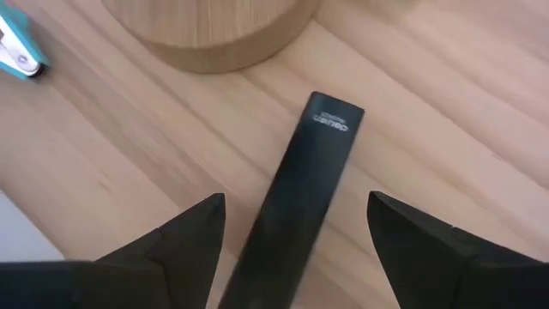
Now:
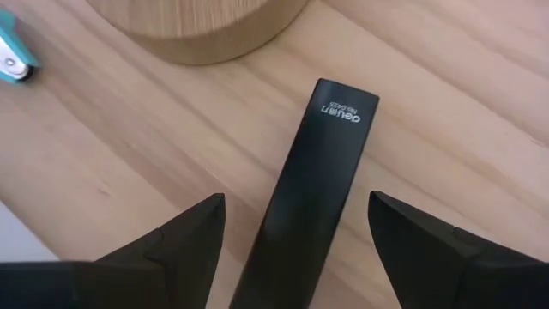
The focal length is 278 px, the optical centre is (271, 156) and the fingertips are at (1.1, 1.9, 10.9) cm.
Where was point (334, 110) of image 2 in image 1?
[325, 119]
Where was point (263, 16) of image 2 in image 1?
[270, 34]
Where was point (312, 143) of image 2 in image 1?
[306, 146]
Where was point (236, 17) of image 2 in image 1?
[246, 33]
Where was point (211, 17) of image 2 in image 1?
[225, 31]
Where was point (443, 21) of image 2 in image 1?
[424, 50]
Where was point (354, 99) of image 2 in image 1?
[343, 110]
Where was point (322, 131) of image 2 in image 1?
[314, 138]
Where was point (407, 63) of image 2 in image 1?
[391, 83]
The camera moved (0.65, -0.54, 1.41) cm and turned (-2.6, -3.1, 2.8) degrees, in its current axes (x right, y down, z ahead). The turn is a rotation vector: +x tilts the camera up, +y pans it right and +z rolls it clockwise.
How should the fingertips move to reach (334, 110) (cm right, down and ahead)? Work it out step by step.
Match in image 1: (325, 119)
Lens distortion: small
With the camera's turn undone = (325, 119) rotated by (2.6, 3.1, -2.8) degrees = (339, 103)
Parallax in y = 103 - 110 = -7 px, too small to triangulate
Depth ≈ 10.8 cm
Right of the camera = (x - centre x) * depth / focal length = (334 - 271) * 10.8 / 278 = 2.4 cm
Down from the camera = (y - centre y) * depth / focal length = (110 - 156) * 10.8 / 278 = -1.8 cm
From the fingertips = (right, down, depth) - fingertips = (2.4, -1.8, 10.8) - (1.1, 1.9, 10.9) = (1.3, -3.7, -0.1) cm
Would the fingertips close on that exact spot? no
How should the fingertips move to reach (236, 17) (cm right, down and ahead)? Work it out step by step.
Match in image 1: (246, 33)
Lens distortion: small
With the camera's turn undone = (246, 33) rotated by (2.6, 3.1, -2.8) degrees = (254, 19)
Parallax in x = 254 - 236 = 18 px
Pixels from centre = 254 - 271 = -17 px
Depth = (focal length * move right - pixels from centre * move ahead) / parallax = (278 * 0.65 - (-17) * 1.41) / 18 = (180.7 - (-23.97)) / 18 = 204.67 / 18 = 11.4 cm
Right of the camera = (x - centre x) * depth / focal length = (236 - 271) * 11.4 / 278 = -1.4 cm
Down from the camera = (y - centre y) * depth / focal length = (17 - 156) * 11.4 / 278 = -5.7 cm
From the fingertips = (right, down, depth) - fingertips = (-1.4, -5.7, 11.4) - (1.1, 1.9, 10.9) = (-2.5, -7.6, 0.5) cm
Would the fingertips close on that exact spot? no
